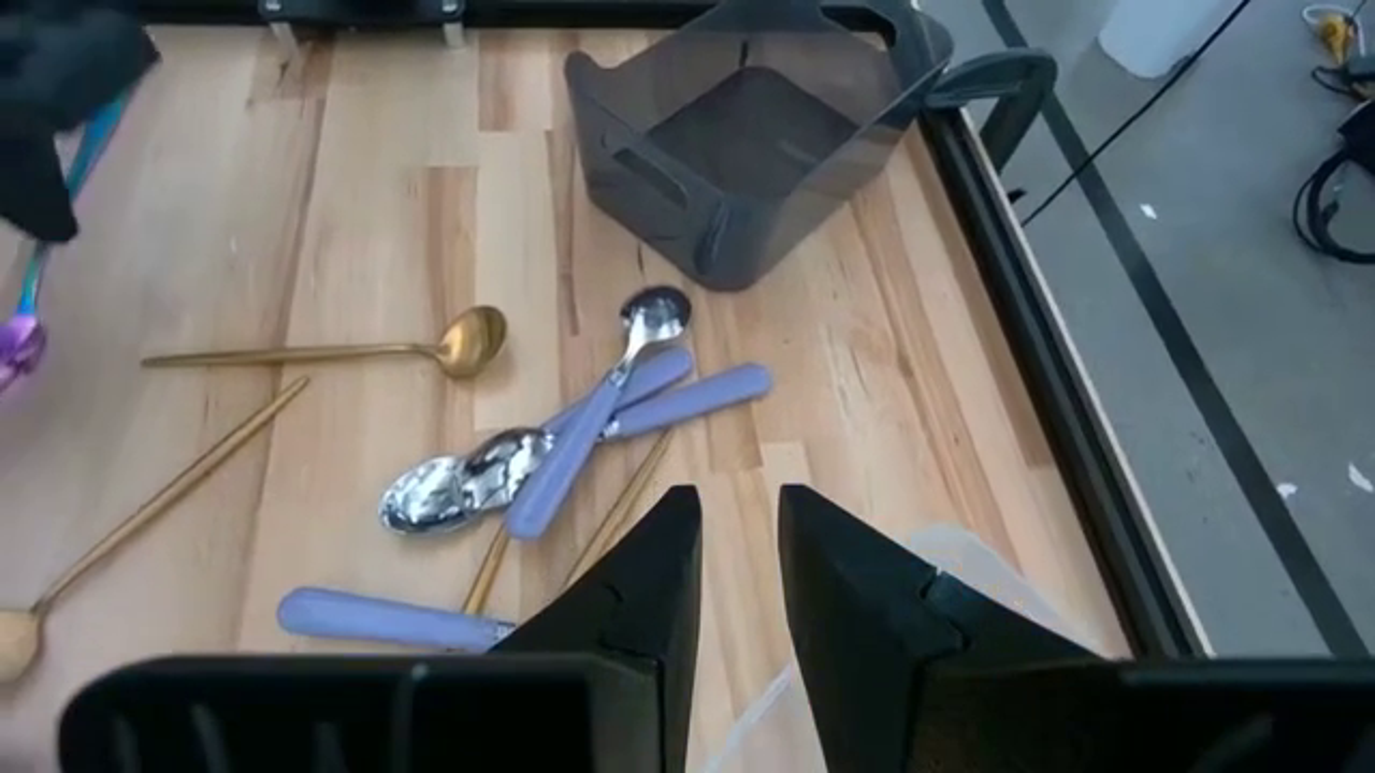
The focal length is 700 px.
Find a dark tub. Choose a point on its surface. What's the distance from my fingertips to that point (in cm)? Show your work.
Where the fingertips would meet: pixel (753, 508), depth: about 10.9 cm
Dark tub: pixel (740, 129), depth: about 45.4 cm
Forward = object depth - fingertip depth = 45.4 - 10.9 = 34.5 cm
Right of the fingertips: about 2.5 cm
Down from the fingertips: about -18.8 cm
Total distance = sqrt(forward^2 + right^2 + down^2) = sqrt(34.5^2 + 2.5^2 + (-18.8)^2) = 39.4 cm
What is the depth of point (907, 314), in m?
0.40
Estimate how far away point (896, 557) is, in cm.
8.0
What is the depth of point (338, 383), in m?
0.34
